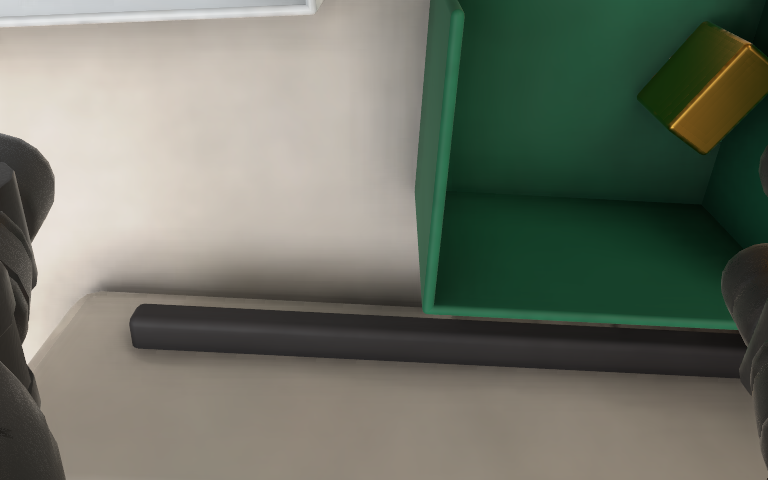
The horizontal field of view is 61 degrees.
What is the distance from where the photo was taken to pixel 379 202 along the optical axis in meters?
0.408

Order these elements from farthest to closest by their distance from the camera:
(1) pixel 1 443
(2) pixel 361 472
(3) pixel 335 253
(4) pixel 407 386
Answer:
(3) pixel 335 253
(4) pixel 407 386
(2) pixel 361 472
(1) pixel 1 443

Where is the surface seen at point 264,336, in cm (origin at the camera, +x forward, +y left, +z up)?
(37.1, 6.8, -5.5)

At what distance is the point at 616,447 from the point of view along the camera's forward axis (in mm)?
329

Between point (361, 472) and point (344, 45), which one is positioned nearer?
point (361, 472)

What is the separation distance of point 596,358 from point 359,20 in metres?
0.231

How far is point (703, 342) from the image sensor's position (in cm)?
37.7

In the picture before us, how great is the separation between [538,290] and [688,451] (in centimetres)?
11.8

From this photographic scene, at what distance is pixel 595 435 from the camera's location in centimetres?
33.5

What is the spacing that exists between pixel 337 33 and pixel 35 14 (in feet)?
0.505

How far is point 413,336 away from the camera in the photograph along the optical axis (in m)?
0.371

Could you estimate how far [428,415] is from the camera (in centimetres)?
34.2

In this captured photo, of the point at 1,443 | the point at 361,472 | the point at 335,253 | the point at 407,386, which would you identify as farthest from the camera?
the point at 335,253

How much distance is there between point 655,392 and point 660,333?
0.036 m

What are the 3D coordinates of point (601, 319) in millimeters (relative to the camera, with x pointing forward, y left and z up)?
(290, -96, -35)

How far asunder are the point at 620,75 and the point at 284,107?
190mm

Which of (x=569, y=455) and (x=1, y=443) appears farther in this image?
(x=569, y=455)

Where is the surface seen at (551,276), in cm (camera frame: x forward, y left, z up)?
(31.6, -8.1, -1.8)

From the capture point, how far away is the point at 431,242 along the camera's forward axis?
273 mm

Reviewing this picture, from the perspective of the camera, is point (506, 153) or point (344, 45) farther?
point (506, 153)

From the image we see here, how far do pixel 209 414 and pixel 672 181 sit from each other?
0.969 ft

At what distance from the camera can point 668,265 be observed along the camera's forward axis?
33.1cm

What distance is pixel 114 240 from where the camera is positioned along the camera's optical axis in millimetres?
423
